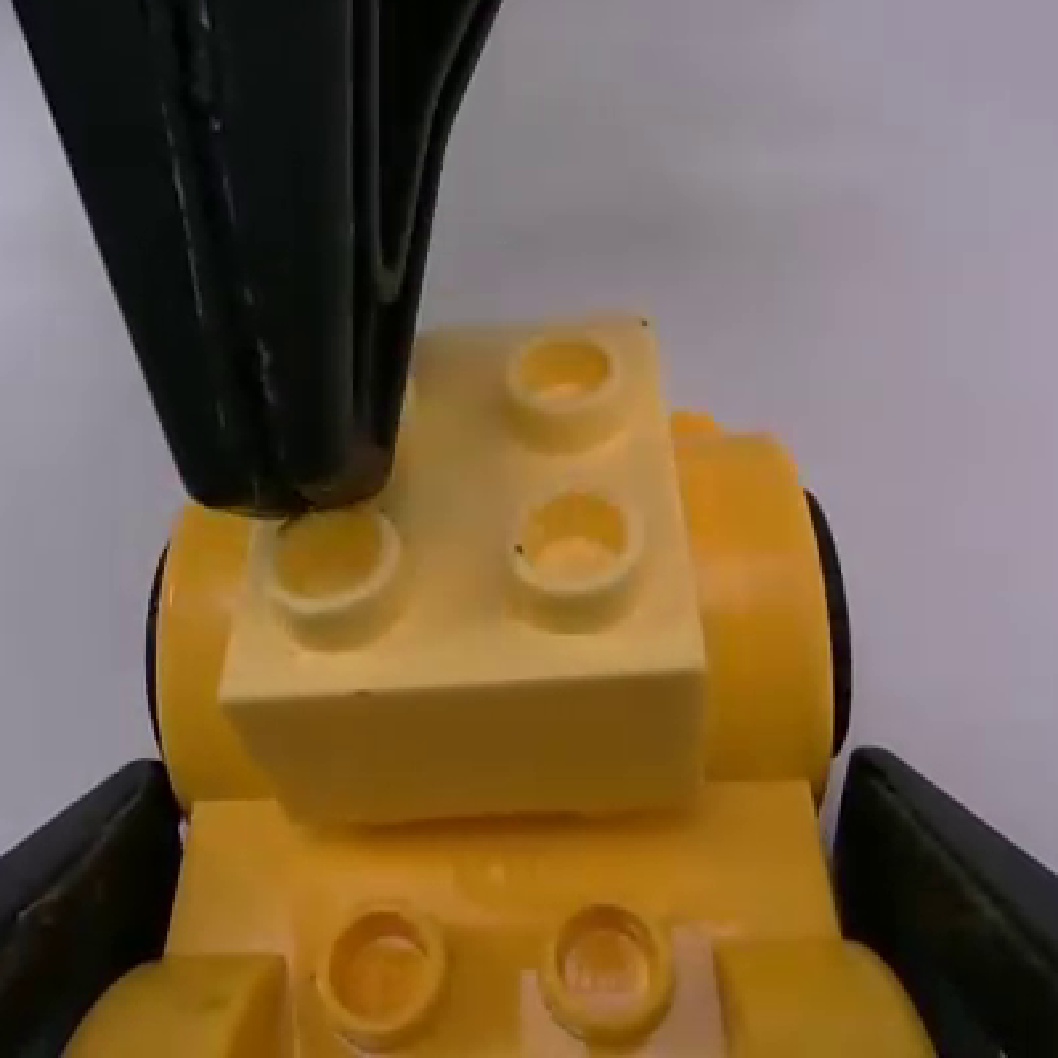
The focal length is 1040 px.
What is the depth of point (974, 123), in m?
0.171
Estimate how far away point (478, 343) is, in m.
0.089
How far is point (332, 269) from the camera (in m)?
0.061
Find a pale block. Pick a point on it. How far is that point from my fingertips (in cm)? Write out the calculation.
Where the fingertips would meet: at (512, 815), depth ≈ 9.5 cm
Pale block: at (478, 711), depth ≈ 7.2 cm
Forward = object depth - fingertip depth = 7.2 - 9.5 = -2.3 cm
Right of the fingertips ≈ -0.2 cm
Down from the fingertips ≈ -1.6 cm
Straight-line distance = sqrt(forward^2 + right^2 + down^2) = sqrt((-2.3)^2 + (-0.2)^2 + (-1.6)^2) = 2.8 cm
